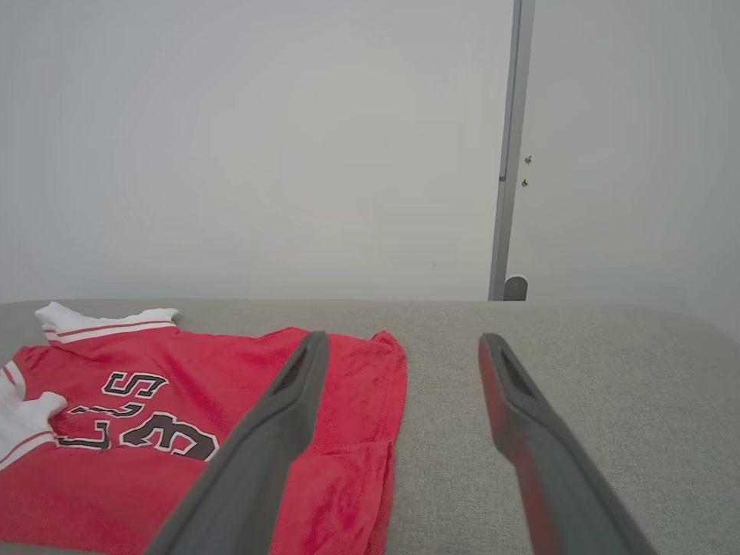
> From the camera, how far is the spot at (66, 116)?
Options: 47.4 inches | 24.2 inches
24.2 inches
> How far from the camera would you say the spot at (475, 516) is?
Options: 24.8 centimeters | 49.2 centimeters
24.8 centimeters
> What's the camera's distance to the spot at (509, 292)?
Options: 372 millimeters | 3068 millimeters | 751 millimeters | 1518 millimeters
751 millimeters
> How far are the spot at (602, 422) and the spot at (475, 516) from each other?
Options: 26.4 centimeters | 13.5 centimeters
13.5 centimeters
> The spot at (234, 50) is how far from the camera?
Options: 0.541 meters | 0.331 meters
0.541 meters
